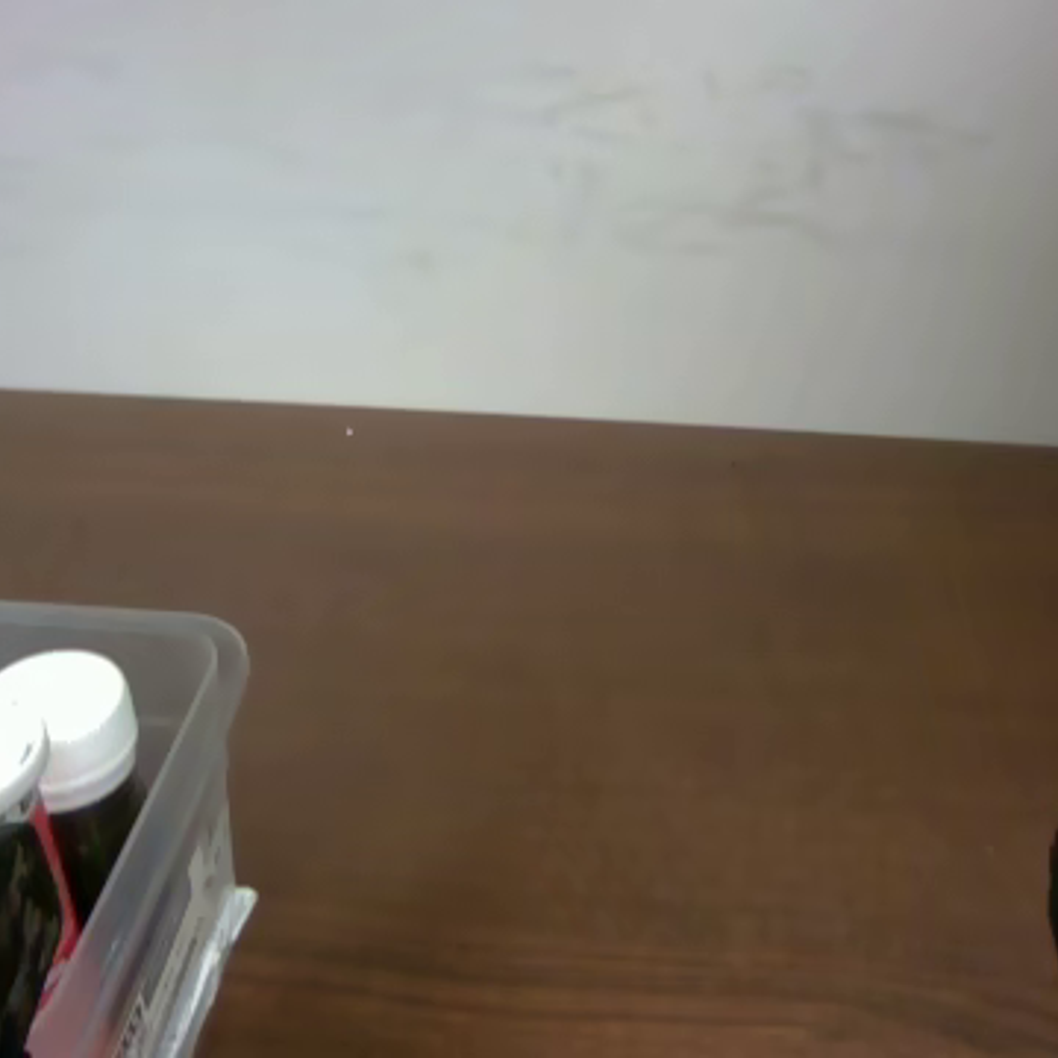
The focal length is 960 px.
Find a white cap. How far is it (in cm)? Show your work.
Position in the image: (69, 689)
Opposite edges: (47, 652), (108, 795)
Span in the image = √((108 − 47)² + (795 − 652)²) = 155 px
Actual span ≈ 3.3 cm
Depth = focal length × actual span / span in the image = 960 × 3.3 / 155 = 20.4 cm
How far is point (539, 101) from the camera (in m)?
0.55
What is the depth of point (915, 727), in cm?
37.5
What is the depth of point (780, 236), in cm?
57.8
